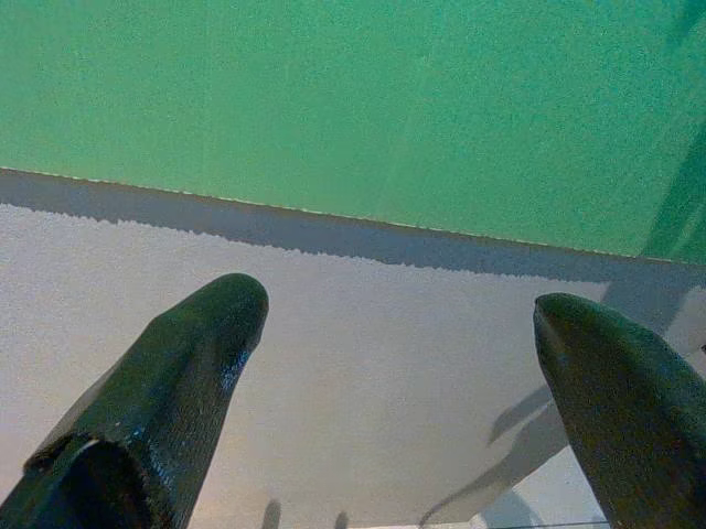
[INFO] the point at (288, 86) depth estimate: 16 cm
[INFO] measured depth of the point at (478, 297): 27 cm
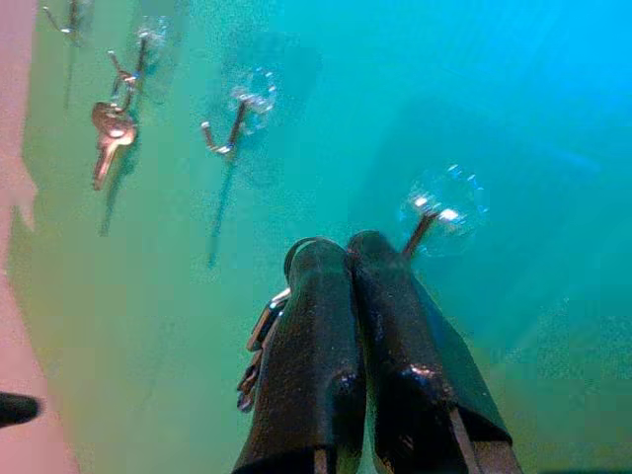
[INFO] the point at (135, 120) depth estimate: 22 cm
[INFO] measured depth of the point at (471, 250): 11 cm
